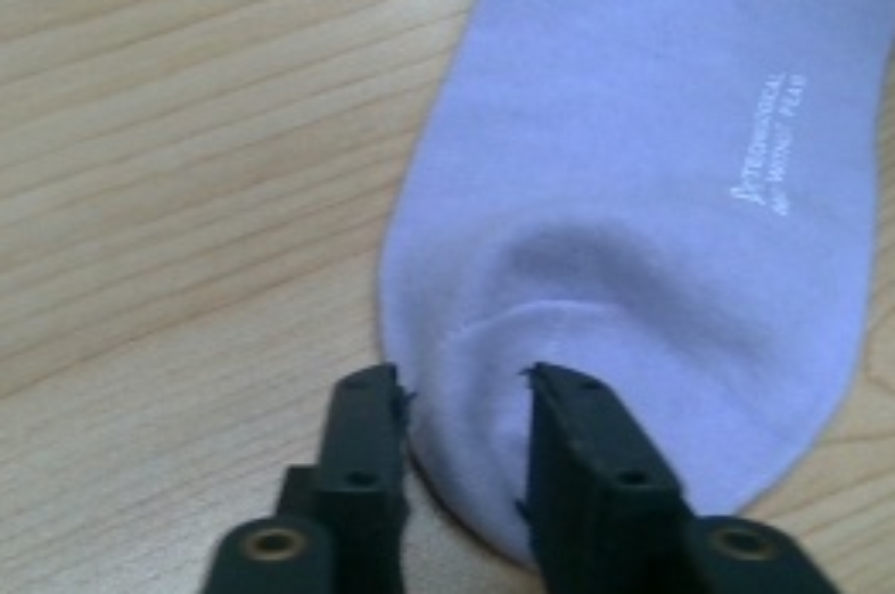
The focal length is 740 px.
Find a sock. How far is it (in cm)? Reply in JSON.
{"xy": [626, 240], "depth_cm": 10.7}
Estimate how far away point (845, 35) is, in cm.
15.1
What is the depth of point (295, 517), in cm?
7.2
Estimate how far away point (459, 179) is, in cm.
13.4
